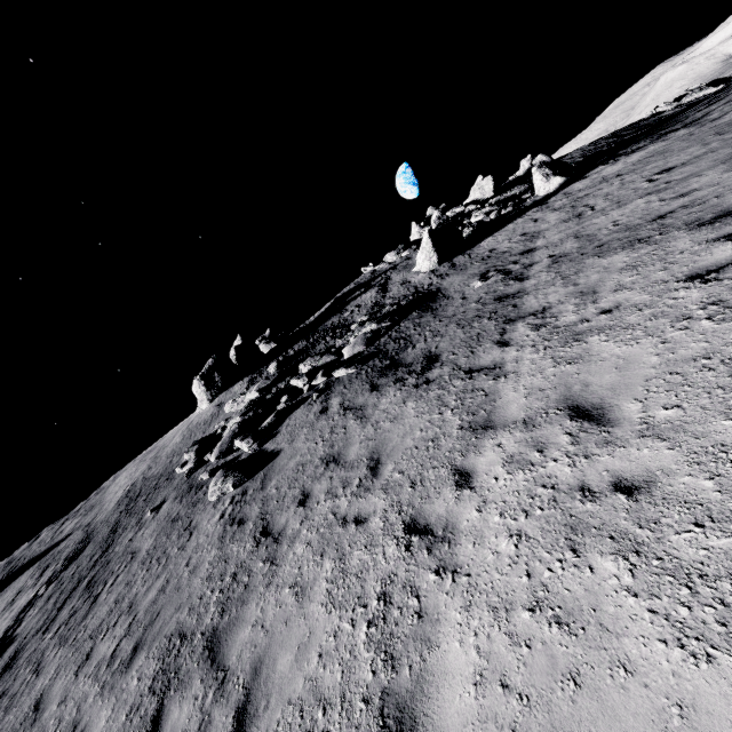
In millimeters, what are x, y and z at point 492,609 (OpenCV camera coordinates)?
(1248, 2399, 3613)

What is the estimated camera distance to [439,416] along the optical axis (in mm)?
7574

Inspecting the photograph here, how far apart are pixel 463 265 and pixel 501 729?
17435 mm

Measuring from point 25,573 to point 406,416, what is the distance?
62.1ft

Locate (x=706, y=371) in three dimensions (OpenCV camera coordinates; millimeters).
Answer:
(3813, 58, 4102)

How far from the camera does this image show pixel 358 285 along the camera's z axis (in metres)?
26.1

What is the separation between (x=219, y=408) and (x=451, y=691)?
60.5 feet

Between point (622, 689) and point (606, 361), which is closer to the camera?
point (622, 689)

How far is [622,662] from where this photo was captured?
8.56ft

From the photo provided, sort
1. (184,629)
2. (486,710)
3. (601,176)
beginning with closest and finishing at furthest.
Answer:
(486,710) → (184,629) → (601,176)

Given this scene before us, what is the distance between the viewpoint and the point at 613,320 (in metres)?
6.25

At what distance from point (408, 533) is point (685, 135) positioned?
19621mm

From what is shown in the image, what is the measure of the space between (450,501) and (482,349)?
15.4ft

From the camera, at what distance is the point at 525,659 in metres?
3.05

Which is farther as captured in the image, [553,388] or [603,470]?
[553,388]

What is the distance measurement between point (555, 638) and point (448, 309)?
1159cm

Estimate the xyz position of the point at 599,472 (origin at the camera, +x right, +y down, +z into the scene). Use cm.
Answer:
(255, 117, 399)

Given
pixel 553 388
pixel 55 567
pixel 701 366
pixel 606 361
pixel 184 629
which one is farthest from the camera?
pixel 55 567

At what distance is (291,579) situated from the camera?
20.5 feet

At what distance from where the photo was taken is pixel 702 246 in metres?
6.22

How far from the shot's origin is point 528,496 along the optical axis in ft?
14.5

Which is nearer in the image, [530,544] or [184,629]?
[530,544]

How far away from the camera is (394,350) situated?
43.3ft
